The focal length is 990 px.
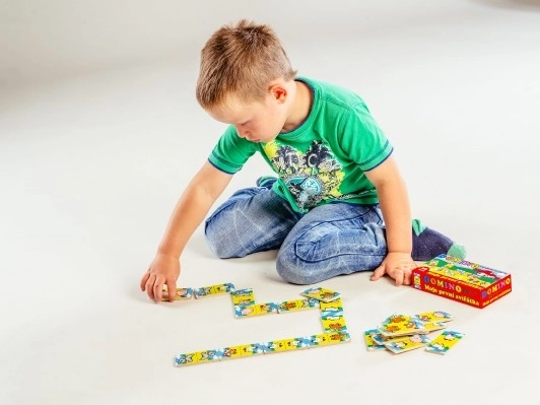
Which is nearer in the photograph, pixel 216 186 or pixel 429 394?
pixel 429 394

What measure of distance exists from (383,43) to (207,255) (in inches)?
98.0

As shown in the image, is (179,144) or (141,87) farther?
(141,87)

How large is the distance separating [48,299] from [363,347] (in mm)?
880

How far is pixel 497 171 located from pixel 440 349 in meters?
1.15

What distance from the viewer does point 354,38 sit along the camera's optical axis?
5.11 meters

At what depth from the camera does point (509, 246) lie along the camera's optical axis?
259cm

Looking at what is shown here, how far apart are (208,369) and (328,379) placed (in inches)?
10.5

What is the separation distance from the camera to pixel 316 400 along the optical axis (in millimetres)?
1965

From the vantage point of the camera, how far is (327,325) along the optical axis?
89.1 inches

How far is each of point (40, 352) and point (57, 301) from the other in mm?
279

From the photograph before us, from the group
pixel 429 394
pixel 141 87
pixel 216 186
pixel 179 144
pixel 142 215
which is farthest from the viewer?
pixel 141 87

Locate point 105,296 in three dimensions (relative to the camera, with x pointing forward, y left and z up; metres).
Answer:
(2.56, 0.42, -0.24)

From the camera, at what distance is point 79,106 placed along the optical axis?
14.7 feet

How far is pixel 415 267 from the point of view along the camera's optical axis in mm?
2452

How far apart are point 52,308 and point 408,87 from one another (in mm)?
2099

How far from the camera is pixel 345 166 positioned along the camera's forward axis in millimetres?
2541

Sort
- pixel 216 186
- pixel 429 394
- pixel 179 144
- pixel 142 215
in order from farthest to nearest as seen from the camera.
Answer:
pixel 179 144 > pixel 142 215 > pixel 216 186 > pixel 429 394

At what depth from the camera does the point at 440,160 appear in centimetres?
326

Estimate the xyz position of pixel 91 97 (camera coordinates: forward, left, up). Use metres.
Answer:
(4.58, 0.82, 0.48)

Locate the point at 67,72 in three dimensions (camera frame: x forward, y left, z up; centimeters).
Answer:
(502, 102, 65)

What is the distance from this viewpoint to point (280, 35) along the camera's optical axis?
209 inches
